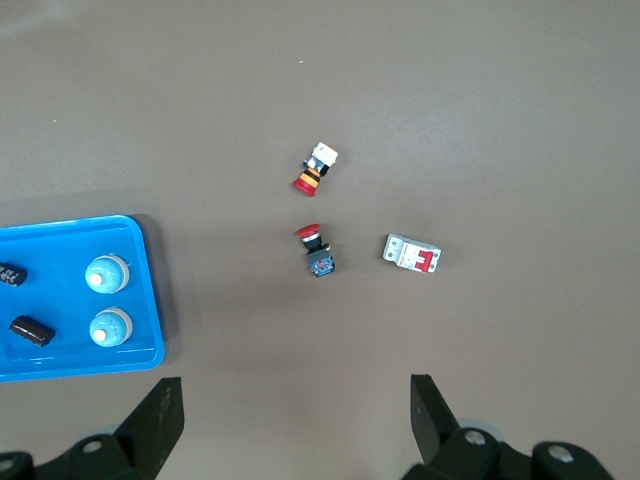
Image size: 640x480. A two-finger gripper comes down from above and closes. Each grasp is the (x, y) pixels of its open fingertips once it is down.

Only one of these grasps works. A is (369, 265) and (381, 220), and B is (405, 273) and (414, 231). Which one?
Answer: B

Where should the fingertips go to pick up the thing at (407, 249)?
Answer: [[405, 271], [416, 235]]

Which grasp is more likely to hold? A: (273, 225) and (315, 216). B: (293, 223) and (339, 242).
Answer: B

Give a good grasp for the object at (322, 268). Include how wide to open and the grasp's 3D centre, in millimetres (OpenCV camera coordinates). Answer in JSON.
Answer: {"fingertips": [[302, 254], [334, 242]], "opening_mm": 55, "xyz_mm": [-6, 11, 617]}

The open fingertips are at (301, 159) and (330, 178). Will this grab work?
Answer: Yes

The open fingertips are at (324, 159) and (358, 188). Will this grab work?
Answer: No

